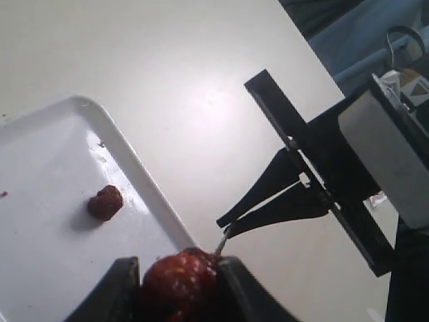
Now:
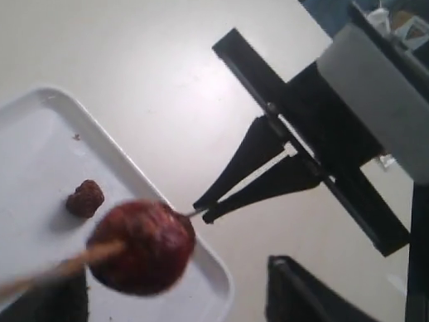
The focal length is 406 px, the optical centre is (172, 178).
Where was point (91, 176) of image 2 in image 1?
[111, 181]
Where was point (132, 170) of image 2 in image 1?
[148, 181]
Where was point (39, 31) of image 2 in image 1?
[76, 42]
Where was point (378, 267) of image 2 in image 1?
[360, 300]
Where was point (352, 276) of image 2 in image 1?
[336, 306]
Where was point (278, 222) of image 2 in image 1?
[274, 246]
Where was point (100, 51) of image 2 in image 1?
[129, 67]
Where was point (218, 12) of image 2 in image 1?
[236, 43]
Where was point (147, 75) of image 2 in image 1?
[169, 94]
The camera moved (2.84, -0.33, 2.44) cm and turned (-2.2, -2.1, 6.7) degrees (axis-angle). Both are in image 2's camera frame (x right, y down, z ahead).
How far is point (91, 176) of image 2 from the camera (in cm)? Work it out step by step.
Same point in image 1: (111, 181)
Lens distortion: small
Without the rotation = (111, 181) rotated by (2.2, 2.1, -6.7) degrees = (126, 172)
Shift in x = 126 - 91 = 35 px
Pixels from centre = 126 - 172 = -46 px
Depth = (focal length · move right - pixels from centre · move ahead) / shift = (406 · 2.84 - (-46) · 2.44) / 35 = (1153.04 - (-112.24)) / 35 = 1265.28 / 35 = 36.2 cm
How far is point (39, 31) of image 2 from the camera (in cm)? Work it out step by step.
Same point in image 1: (76, 42)
Lens distortion: small
Without the rotation = (76, 42) rotated by (2.2, 2.1, -6.7) degrees = (74, 37)
Shift in x = 74 - 39 = 35 px
Pixels from centre = 74 - 172 = -98 px
Depth = (focal length · move right - pixels from centre · move ahead) / shift = (406 · 2.84 - (-98) · 2.44) / 35 = (1153.04 - (-239.12)) / 35 = 1392.16 / 35 = 39.8 cm
